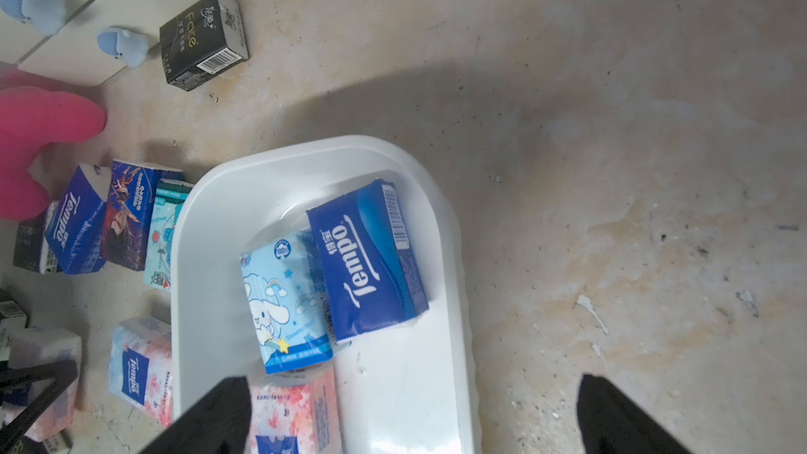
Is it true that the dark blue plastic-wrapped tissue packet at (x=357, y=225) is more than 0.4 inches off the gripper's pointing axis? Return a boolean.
True
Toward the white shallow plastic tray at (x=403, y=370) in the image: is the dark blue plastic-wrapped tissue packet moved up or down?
down
